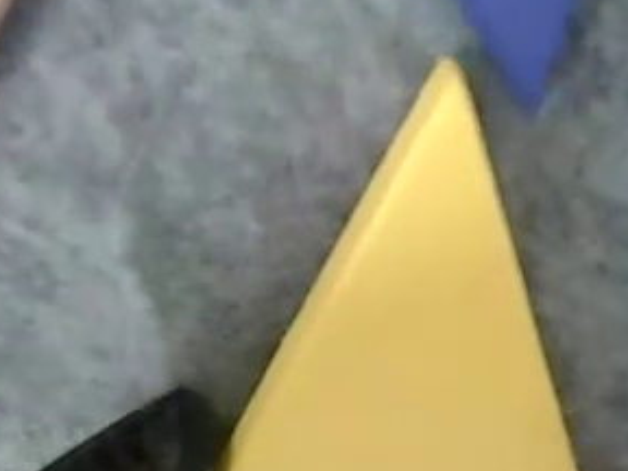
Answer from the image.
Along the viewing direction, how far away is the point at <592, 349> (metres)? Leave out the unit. 0.120
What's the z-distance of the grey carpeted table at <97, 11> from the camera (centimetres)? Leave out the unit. 9.9
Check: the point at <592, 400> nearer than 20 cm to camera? Yes
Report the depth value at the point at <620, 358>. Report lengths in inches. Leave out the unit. 4.8
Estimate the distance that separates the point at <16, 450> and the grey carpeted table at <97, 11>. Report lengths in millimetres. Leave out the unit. 56
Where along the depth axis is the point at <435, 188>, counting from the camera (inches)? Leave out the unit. 4.0
